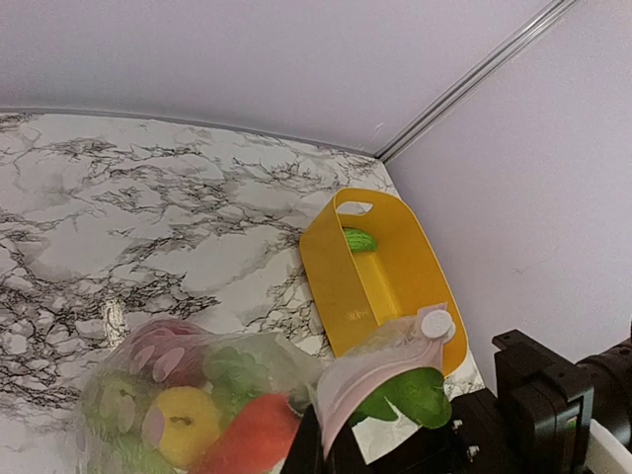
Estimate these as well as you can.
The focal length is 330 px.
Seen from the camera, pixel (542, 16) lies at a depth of 54 cm.
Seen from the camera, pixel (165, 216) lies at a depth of 42 cm.
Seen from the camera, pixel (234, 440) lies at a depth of 17 cm.
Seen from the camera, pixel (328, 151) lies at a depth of 74 cm.
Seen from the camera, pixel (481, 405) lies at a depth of 13 cm.
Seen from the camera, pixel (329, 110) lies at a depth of 68 cm.
